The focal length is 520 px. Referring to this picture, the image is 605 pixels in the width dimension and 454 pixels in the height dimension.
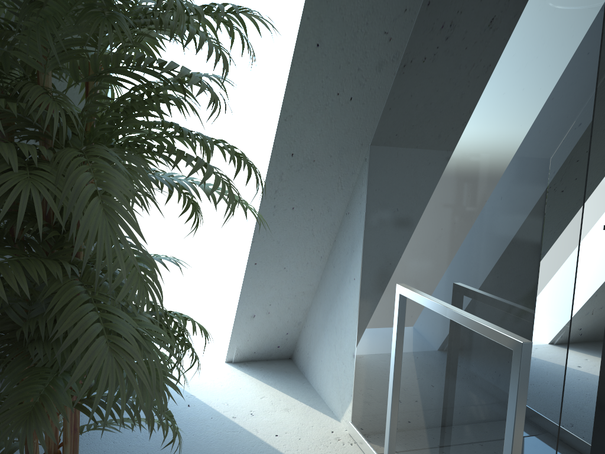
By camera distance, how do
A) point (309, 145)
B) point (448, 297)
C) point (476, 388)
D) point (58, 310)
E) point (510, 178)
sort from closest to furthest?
1. point (58, 310)
2. point (510, 178)
3. point (476, 388)
4. point (448, 297)
5. point (309, 145)

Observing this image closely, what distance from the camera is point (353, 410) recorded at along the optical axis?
2.46m

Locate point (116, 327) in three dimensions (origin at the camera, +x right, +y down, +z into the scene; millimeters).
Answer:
(-331, 179, 930)

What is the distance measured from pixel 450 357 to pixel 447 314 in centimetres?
28

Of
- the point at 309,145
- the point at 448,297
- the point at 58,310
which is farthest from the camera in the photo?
the point at 309,145

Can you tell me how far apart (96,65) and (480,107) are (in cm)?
109

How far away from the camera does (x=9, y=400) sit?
94 centimetres

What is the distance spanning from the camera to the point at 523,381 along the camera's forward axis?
1231mm

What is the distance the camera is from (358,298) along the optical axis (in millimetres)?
2433

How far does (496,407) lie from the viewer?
4.90 feet

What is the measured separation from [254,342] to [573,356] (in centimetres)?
176

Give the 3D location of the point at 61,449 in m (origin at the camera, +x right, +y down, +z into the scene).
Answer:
(-1.03, 0.95, 2.23)

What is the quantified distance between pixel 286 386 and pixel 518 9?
2.29 meters

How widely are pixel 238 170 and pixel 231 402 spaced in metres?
1.83

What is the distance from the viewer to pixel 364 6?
6.26 ft

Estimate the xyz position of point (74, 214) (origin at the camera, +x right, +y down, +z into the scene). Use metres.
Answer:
(-0.36, -0.02, 0.82)

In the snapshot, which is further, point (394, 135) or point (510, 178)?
point (394, 135)

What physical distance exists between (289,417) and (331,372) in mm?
312

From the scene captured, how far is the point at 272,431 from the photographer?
8.14 feet

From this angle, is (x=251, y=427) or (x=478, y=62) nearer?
(x=478, y=62)

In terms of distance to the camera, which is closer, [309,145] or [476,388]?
[476,388]

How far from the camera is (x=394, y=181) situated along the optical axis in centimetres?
212

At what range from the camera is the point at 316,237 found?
8.87 feet
